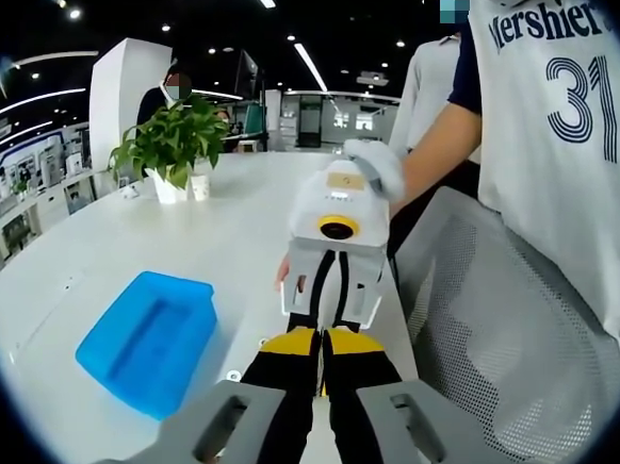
<question>How far does the camera sit from the white table located at column 242, row 228? Round it. Answer in a sentence.</question>
<answer>The white table located at column 242, row 228 is at a depth of 48 centimeters.</answer>
<question>How far does the camera sit from the spot at pixel column 463, row 286? Round it. Answer in a sentence.</question>
<answer>The spot at pixel column 463, row 286 is at a depth of 22 centimeters.</answer>
<question>How far does the camera sit from the blue container located at column 150, row 338? Round it. Answer in a sentence.</question>
<answer>The blue container located at column 150, row 338 is at a depth of 20 centimeters.</answer>
<question>How far does the camera sit from the spot at pixel column 478, row 331? Round it. Answer in a sentence.</question>
<answer>The spot at pixel column 478, row 331 is at a depth of 17 centimeters.</answer>
<question>How far does the camera sit from the spot at pixel column 498, row 123? Round it. Answer in a sentence.</question>
<answer>The spot at pixel column 498, row 123 is at a depth of 18 centimeters.</answer>
<question>How far does the camera sit from the spot at pixel column 441, row 96? Round it. Answer in a sentence.</question>
<answer>The spot at pixel column 441, row 96 is at a depth of 41 centimeters.</answer>
<question>Which of the spot at pixel column 358, row 265 or the spot at pixel column 302, row 171 is the shorter distance from the camera? Answer in a sentence.</question>
<answer>In the depth comparison of the spot at pixel column 358, row 265 and the spot at pixel column 302, row 171, the closer one is the spot at pixel column 358, row 265.</answer>
